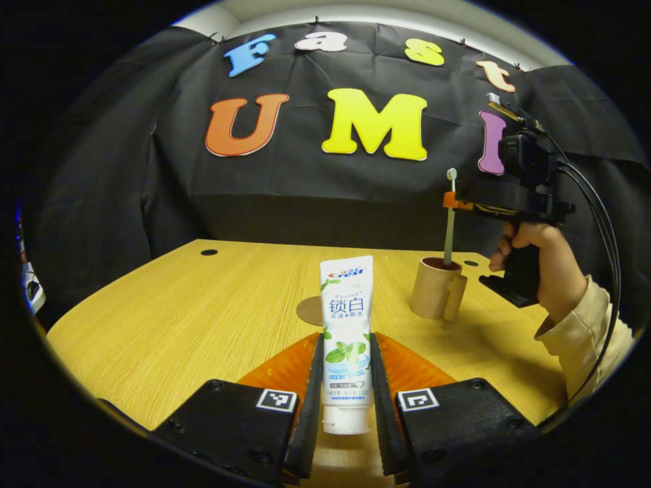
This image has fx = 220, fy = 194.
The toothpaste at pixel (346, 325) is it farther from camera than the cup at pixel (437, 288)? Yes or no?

no

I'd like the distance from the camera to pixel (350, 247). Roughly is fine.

The estimated depth of pixel (350, 247) from the camera is 72 centimetres.

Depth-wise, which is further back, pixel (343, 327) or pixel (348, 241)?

When pixel (343, 327) and pixel (348, 241) are compared by camera distance, the farther is pixel (348, 241).

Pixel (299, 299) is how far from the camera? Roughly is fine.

The camera sees pixel (299, 299) at a depth of 38 centimetres.

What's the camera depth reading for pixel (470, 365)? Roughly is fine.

The z-distance from the camera to pixel (470, 365) is 20 centimetres.

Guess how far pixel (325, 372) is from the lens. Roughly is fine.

From the lens, pixel (325, 372) is about 10 centimetres away.

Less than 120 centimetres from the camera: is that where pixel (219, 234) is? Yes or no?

yes

